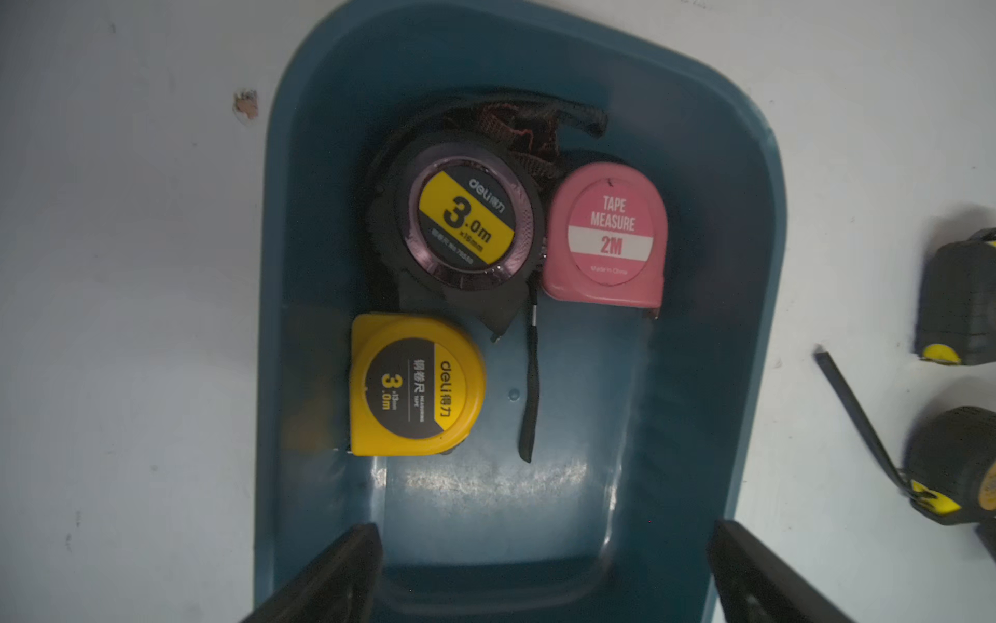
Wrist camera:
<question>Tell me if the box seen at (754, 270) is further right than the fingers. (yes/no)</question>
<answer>Yes</answer>
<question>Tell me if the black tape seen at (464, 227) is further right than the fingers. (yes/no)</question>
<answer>No</answer>
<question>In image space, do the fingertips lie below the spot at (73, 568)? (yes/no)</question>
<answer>No</answer>
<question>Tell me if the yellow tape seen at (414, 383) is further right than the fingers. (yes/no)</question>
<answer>No</answer>
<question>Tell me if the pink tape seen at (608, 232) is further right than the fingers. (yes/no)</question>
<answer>Yes</answer>
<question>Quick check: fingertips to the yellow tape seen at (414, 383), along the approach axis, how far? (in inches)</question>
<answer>2.2</answer>
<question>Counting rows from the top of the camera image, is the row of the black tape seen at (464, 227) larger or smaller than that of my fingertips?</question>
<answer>Smaller</answer>
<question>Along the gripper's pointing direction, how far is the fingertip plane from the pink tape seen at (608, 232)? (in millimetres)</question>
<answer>88</answer>
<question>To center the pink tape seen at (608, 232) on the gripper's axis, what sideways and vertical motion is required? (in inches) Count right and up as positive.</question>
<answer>1.5, 2.2</answer>
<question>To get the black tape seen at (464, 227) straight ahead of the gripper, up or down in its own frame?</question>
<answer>up</answer>
